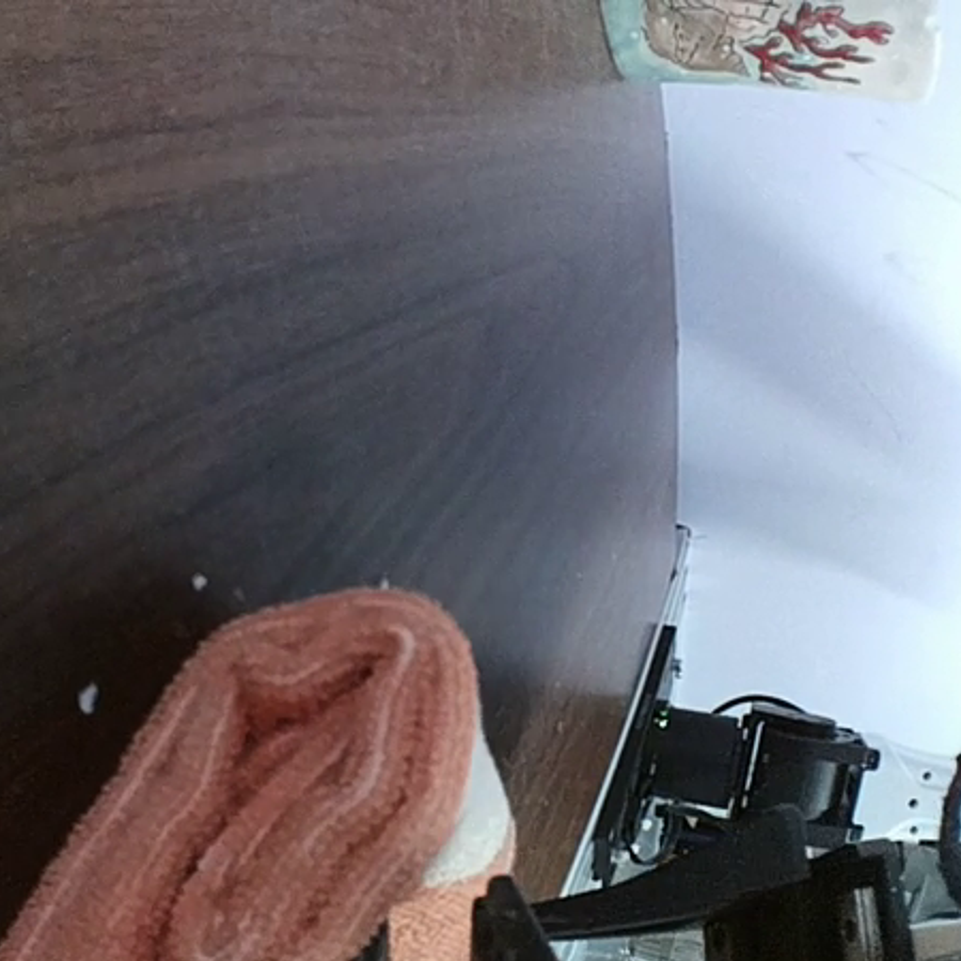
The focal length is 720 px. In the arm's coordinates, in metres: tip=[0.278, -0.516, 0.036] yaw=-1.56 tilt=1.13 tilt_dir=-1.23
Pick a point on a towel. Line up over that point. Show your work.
Towel: pixel (306, 791)
Spot straight below the gripper: (266, 851)
Error right in the picture ≈ -0.021 m (as if seen from straight overhead; perspective puts the point's pixel right of the landing spot)
Error up in the picture ≈ 0.027 m
Picture right, in the arm's axes = (cos(yaw), sin(yaw)) = (cos(-1.56), sin(-1.56)) = (0.011, -1.000)
Picture up, in the arm's axes = (-sin(yaw), cos(yaw)) = (1.000, 0.011)
Move = error right × picture right + error up × picture up = -0.021 × (0.011, -1.000) + 0.027 × (1.000, 0.011) = (0.027, 0.021) m
Target = tip + move = (0.278, -0.516) + (0.027, 0.021) = (0.305, -0.495) m
Distance to move = √(0.027² + 0.021²) = 0.034 m
Lined up already (within 0.02 m)? 0.034 ≥ 0.02, so no
